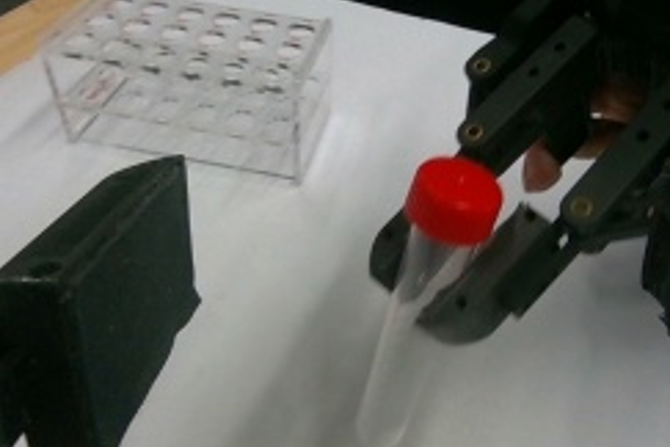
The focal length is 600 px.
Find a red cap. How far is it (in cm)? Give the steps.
Pixel: (456, 191)
Opposite edges: (414, 185), (494, 215)
Span in the image = √((494 - 414)² + (215 - 185)²) = 85 px
Physical span ≈ 1.9 cm
Distance = focal length · physical span / span in the image = 600 · 1.9 / 85 = 13.4 cm
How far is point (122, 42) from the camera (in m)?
0.353
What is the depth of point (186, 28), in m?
0.367
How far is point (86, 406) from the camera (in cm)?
7.4
